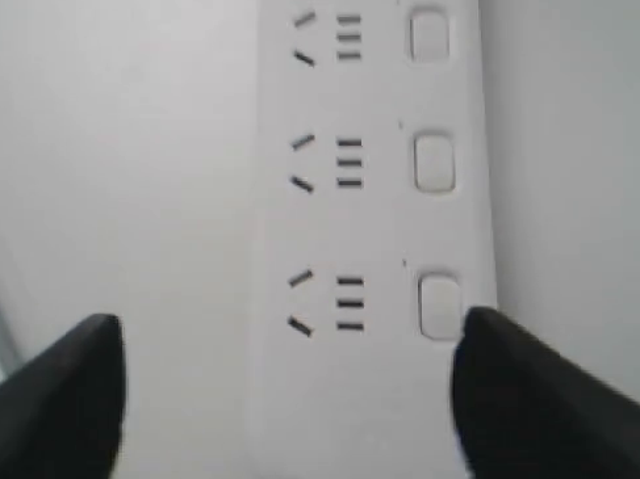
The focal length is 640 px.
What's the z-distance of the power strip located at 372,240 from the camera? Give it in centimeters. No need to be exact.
18 centimeters.
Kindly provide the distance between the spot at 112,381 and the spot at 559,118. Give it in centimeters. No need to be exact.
17 centimeters.
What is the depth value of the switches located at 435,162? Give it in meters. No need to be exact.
0.18 meters.
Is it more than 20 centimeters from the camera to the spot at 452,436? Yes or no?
No.
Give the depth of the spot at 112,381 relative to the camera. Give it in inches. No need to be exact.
4 inches.
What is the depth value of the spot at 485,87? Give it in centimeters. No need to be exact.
23 centimeters.
